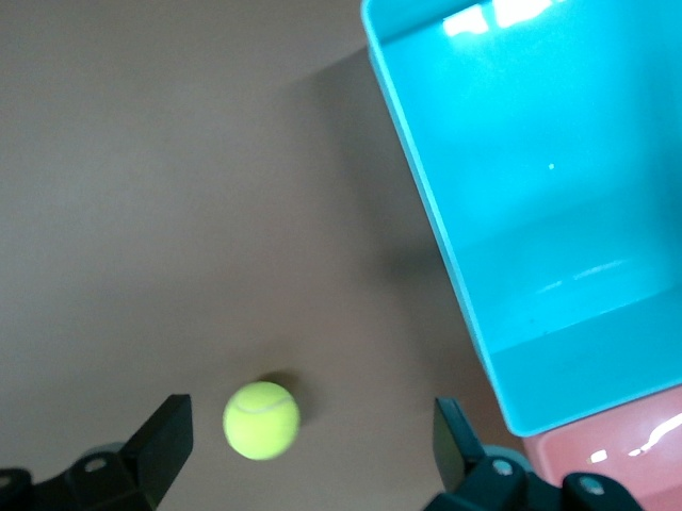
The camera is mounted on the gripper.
In this picture, how far from the camera is the ball?
(a) 75.9cm
(b) 35.3cm
(c) 163.2cm
(d) 350.8cm
b
Am I to the right of the ball, meaning I should slide left?
(a) Yes
(b) No
a
